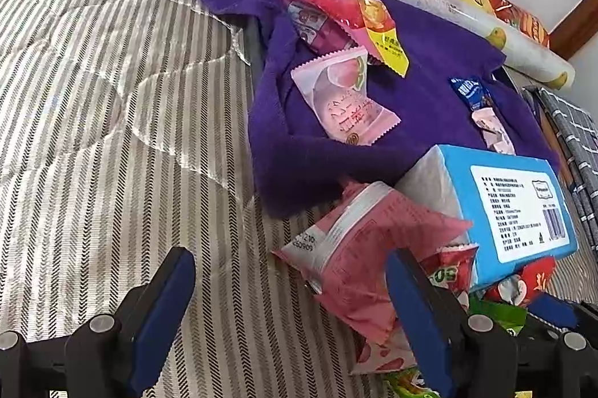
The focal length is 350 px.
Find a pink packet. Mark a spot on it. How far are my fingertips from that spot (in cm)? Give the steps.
Where the fingertips would meet: at (289, 254), depth ≈ 13.1 cm
Pink packet: at (339, 254), depth ≈ 15.1 cm
Ahead = object depth - fingertip depth = 15.1 - 13.1 = 2.0 cm
Right of the fingertips ≈ 2.2 cm
Down from the fingertips ≈ 0.6 cm
Straight-line distance = √(ahead² + right² + down²) = √(2.0² + 2.2² + 0.6²) = 3.0 cm
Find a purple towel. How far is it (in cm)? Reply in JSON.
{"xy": [298, 164], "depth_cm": 18.8}
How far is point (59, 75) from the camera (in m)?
0.196
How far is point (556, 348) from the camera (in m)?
0.062
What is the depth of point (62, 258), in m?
0.144
